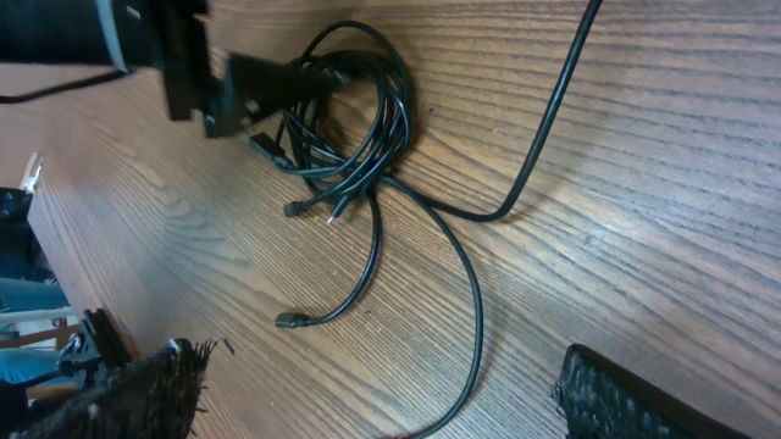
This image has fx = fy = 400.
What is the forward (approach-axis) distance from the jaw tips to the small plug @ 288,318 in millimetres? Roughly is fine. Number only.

177

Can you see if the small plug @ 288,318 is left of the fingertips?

Yes

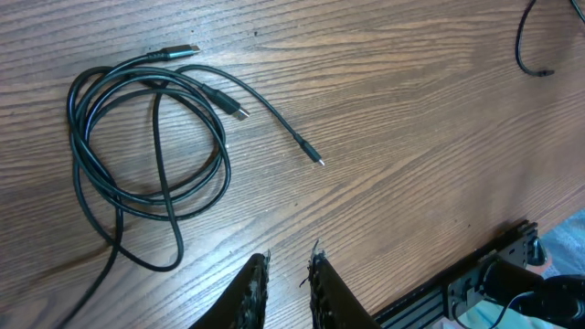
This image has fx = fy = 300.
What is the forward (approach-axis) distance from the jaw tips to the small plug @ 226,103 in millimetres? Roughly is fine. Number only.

194

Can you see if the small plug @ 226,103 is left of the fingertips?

Yes

